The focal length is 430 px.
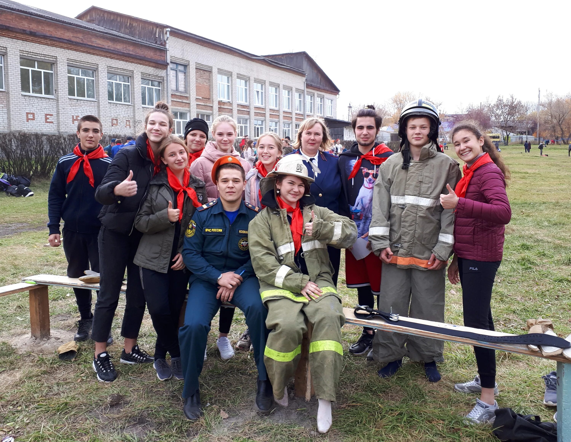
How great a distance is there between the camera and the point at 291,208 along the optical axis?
339 centimetres

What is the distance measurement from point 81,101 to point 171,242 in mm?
24511

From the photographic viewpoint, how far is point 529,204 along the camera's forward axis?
44.5 feet

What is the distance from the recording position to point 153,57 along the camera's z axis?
92.6ft

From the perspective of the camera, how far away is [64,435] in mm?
2768

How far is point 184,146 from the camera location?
3504 millimetres

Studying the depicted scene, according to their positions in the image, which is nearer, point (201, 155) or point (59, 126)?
point (201, 155)

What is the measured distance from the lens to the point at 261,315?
10.1 ft

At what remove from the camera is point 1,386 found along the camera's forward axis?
11.0 feet

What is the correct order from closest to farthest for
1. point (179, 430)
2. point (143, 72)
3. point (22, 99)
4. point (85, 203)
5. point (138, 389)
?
point (179, 430), point (138, 389), point (85, 203), point (22, 99), point (143, 72)

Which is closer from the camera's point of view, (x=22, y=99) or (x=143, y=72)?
(x=22, y=99)

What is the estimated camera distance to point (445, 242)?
10.5ft

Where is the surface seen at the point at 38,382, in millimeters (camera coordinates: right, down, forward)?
(-1957, 1280, 3395)

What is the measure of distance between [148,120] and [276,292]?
5.64 feet

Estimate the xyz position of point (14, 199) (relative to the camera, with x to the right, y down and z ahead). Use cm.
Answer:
(-853, -68, 1346)

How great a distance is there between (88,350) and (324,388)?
7.93ft

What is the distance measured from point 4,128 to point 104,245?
72.1ft

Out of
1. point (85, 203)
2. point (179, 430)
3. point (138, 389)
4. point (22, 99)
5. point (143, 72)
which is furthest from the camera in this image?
point (143, 72)

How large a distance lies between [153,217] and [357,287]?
194cm

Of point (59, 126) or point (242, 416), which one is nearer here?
point (242, 416)

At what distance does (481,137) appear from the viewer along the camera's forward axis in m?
3.11

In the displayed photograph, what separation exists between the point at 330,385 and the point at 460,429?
0.92 metres

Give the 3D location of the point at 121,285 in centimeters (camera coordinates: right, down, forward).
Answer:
(-143, 57, 373)
